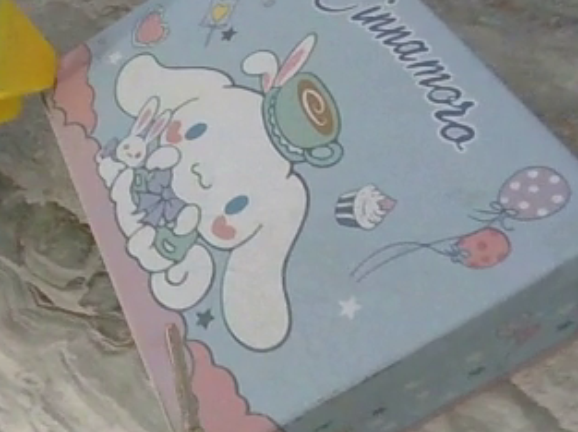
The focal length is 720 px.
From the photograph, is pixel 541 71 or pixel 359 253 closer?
pixel 359 253

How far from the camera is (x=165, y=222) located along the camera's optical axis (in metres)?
0.23

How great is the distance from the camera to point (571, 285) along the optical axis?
203 millimetres

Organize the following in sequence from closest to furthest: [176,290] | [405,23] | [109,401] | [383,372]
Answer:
[383,372], [176,290], [405,23], [109,401]

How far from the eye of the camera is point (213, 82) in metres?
0.25

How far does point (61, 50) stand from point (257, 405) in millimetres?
280

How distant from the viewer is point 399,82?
0.22 metres

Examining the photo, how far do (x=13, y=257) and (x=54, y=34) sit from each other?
0.472 ft

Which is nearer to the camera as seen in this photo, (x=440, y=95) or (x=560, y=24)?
(x=440, y=95)

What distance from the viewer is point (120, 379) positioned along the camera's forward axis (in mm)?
288

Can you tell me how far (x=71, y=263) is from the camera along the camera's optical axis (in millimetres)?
325

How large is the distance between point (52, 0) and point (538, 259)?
0.34 meters

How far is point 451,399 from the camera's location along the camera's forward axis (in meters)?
0.24

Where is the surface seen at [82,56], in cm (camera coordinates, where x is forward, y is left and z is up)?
(27.4, 8.0, 6.2)

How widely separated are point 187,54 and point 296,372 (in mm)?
125

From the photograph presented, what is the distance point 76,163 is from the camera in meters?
0.25

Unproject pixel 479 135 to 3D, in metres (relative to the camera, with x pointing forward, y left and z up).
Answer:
(0.208, -0.052, 0.022)
